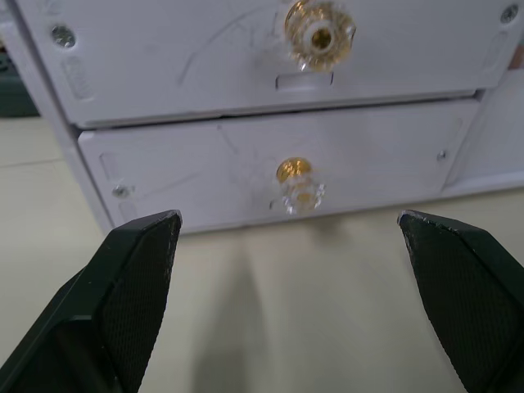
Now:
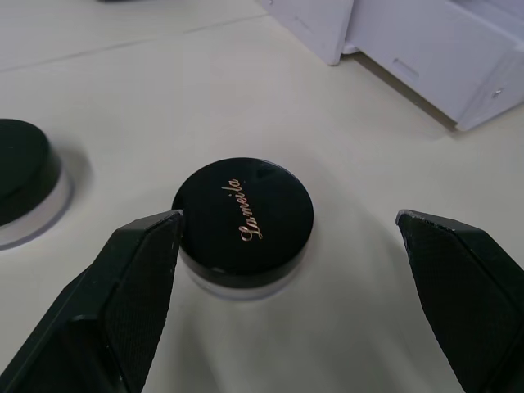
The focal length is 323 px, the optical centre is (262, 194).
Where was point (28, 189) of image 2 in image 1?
out of view
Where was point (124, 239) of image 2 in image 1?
on the gripper
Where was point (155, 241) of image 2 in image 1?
on the gripper
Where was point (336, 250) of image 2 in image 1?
out of view
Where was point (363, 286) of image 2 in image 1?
out of view
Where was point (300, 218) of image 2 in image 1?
moved
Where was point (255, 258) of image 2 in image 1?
out of view
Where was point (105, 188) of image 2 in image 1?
out of view
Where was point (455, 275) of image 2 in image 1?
on the gripper
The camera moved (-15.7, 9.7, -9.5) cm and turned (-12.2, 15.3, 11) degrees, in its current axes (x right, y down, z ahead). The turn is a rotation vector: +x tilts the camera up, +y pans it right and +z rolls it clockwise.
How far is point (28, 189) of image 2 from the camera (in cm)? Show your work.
Match in image 1: out of view, so can't triangulate
Depth ~ 12.1 cm
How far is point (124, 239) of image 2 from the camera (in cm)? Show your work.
Match in image 1: it moves with the camera, so can't triangulate
Depth ~ 7.0 cm
